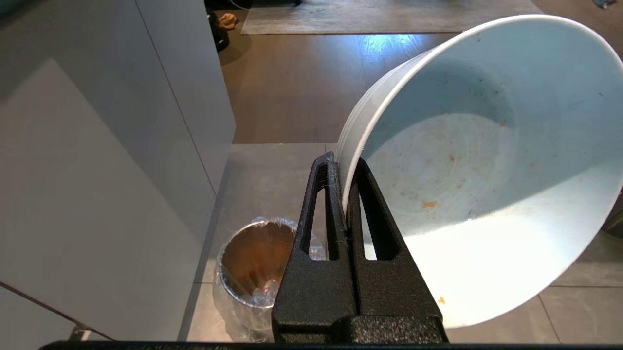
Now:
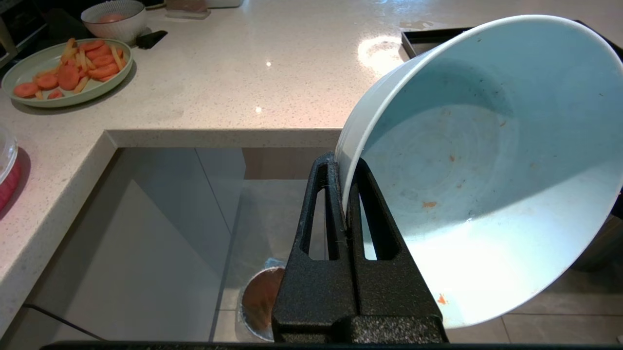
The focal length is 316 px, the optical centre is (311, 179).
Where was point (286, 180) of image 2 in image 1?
[281, 144]
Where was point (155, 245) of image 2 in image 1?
[97, 165]
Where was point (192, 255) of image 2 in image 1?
[159, 201]
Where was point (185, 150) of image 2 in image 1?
[148, 61]
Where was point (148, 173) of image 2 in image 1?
[85, 62]
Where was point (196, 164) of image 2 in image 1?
[166, 87]
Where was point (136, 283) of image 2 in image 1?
[59, 205]
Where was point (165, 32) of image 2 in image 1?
out of view
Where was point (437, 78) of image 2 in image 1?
moved
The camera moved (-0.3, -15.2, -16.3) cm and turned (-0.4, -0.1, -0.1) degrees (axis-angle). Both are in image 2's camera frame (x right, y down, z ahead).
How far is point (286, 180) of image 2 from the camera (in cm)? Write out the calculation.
Match in image 1: (281, 144)
Lens distortion: small
Without the rotation = (281, 144) rotated by (0.4, 0.1, 0.1) degrees = (282, 142)
Shift in y = 142 - 180 = -38 px
Pixels from centre = 142 - 179 = -37 px
Depth = (focal length * move down - pixels from centre * move ahead) / shift = (316 * (-15.2) - (-37) * (-16.3)) / (-38) = (-4803.2 - 603.1) / (-38) = -5406.3 / (-38) = 142.3 cm
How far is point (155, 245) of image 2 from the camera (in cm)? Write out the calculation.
Match in image 1: (97, 165)
Lens distortion: small
Without the rotation = (97, 165) rotated by (0.4, 0.1, 0.1) degrees = (98, 162)
Shift in y = 162 - 245 = -83 px
Pixels from centre = 162 - 179 = -17 px
Depth = (focal length * move down - pixels from centre * move ahead) / shift = (316 * (-15.2) - (-17) * (-16.3)) / (-83) = (-4803.2 - 277.1) / (-83) = -5080.3 / (-83) = 61.2 cm
